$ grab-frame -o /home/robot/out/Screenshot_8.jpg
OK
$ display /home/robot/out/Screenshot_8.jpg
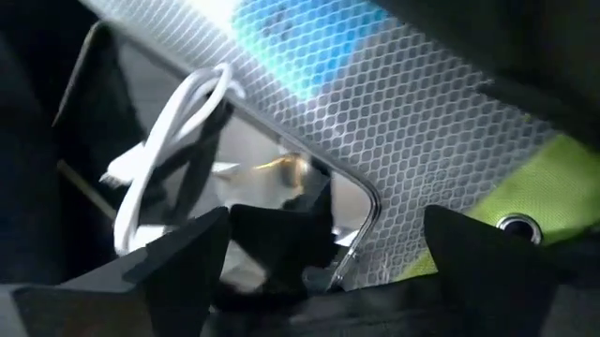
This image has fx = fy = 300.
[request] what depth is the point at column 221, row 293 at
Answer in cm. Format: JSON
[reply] {"answer_cm": 14.0}
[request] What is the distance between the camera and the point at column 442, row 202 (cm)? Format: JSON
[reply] {"answer_cm": 12.3}
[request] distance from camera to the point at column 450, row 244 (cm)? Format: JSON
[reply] {"answer_cm": 9.0}
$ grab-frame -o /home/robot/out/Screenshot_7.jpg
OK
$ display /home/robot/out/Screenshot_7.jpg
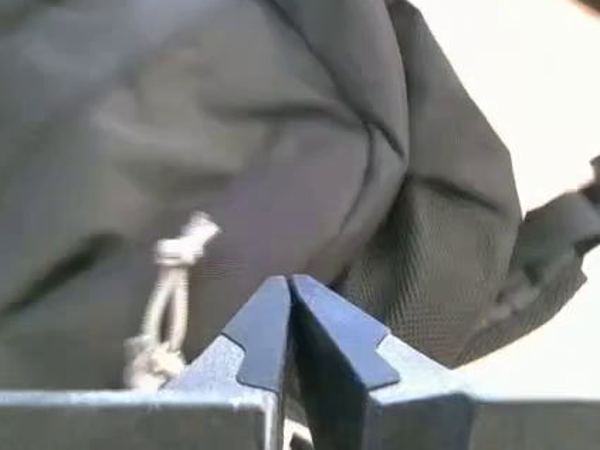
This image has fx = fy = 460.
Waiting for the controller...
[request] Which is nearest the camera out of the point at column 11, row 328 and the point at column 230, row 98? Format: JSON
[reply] {"answer": "point at column 11, row 328"}
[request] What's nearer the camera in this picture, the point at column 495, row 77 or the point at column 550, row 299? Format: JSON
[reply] {"answer": "point at column 550, row 299"}
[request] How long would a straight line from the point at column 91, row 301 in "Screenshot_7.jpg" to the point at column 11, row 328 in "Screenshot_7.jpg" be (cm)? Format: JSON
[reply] {"answer_cm": 3.3}
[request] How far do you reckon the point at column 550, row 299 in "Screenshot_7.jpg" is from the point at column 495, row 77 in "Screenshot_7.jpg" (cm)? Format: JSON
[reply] {"answer_cm": 17.0}
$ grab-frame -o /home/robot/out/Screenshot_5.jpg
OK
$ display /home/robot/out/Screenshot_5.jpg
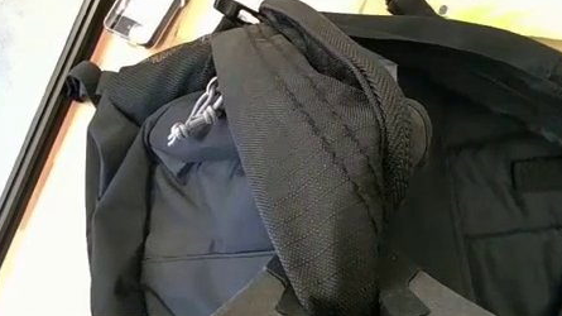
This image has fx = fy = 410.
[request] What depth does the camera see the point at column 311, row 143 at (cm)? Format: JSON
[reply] {"answer_cm": 9.5}
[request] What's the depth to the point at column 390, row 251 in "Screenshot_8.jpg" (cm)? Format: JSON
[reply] {"answer_cm": 12.7}
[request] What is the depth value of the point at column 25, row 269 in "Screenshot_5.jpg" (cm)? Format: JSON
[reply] {"answer_cm": 47.4}
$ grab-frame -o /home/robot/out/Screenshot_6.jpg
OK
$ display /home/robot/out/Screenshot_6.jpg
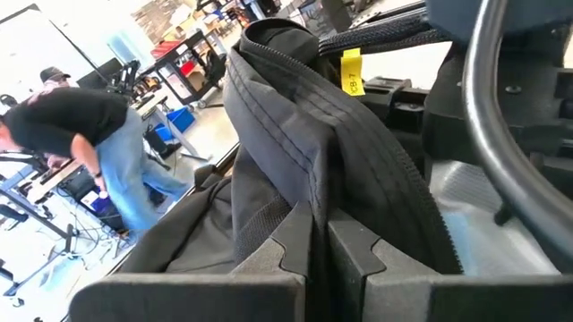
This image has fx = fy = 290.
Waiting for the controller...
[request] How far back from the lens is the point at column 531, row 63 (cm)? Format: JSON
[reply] {"answer_cm": 14.0}
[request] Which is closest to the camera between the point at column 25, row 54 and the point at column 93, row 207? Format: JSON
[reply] {"answer": "point at column 93, row 207"}
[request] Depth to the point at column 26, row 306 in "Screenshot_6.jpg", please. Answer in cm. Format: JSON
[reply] {"answer_cm": 235.1}
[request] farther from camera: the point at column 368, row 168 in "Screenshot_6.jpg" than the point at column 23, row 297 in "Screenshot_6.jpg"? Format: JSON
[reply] {"answer": false}
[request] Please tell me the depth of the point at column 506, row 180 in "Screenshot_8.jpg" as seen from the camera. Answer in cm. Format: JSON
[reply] {"answer_cm": 11.8}
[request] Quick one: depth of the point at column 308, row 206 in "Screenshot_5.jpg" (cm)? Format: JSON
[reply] {"answer_cm": 8.6}
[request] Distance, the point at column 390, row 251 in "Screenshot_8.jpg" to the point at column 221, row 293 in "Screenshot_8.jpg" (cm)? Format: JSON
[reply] {"answer_cm": 7.9}
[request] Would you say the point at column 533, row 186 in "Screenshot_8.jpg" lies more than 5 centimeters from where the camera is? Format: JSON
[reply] {"answer": true}
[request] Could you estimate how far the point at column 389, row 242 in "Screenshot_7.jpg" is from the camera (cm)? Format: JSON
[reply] {"answer_cm": 22.1}
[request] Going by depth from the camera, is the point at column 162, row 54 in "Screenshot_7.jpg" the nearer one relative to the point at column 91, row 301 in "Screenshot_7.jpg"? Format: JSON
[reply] {"answer": false}
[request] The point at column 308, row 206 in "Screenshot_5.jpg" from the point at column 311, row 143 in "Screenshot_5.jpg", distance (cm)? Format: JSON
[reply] {"answer_cm": 1.6}
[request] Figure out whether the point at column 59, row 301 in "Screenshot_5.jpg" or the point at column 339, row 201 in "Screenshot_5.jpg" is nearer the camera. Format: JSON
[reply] {"answer": "point at column 339, row 201 in \"Screenshot_5.jpg\""}
